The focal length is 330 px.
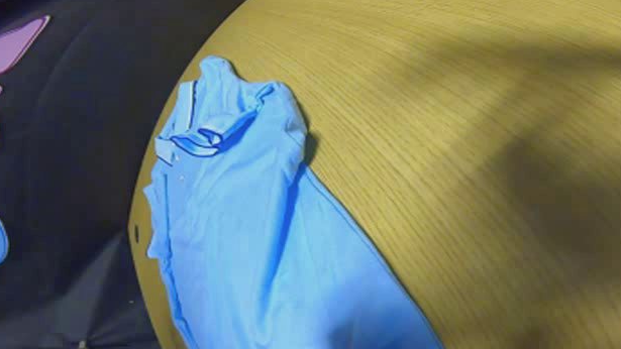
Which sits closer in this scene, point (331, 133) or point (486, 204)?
point (486, 204)

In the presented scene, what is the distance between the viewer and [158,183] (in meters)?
0.509

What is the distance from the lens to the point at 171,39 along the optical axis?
1.687 feet

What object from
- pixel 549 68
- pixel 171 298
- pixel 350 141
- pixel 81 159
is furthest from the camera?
pixel 81 159

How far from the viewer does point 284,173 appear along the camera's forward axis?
220mm

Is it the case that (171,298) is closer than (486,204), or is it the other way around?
(486,204)

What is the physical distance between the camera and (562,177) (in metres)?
0.099

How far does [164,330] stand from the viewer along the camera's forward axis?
0.595 meters

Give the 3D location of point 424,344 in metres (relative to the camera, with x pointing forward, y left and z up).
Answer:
(0.129, -0.056, -0.092)

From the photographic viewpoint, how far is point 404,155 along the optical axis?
0.530 ft

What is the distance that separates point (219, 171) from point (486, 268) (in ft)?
0.835

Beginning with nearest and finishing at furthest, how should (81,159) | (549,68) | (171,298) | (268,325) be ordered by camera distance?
(549,68)
(268,325)
(171,298)
(81,159)

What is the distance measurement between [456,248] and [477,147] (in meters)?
0.054

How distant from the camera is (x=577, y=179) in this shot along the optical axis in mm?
95

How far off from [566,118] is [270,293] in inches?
9.08

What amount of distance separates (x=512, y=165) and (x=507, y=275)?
5.4 centimetres

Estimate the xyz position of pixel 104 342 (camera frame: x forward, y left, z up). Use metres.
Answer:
(0.700, 0.650, -0.507)

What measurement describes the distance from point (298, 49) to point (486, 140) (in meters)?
0.181

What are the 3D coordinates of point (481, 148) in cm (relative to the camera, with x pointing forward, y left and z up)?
(13.0, -7.4, 1.7)

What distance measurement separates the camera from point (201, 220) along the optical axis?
1.115 ft

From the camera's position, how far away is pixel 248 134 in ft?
0.888

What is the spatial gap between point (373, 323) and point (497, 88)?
0.498 feet

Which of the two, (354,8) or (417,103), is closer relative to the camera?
(417,103)
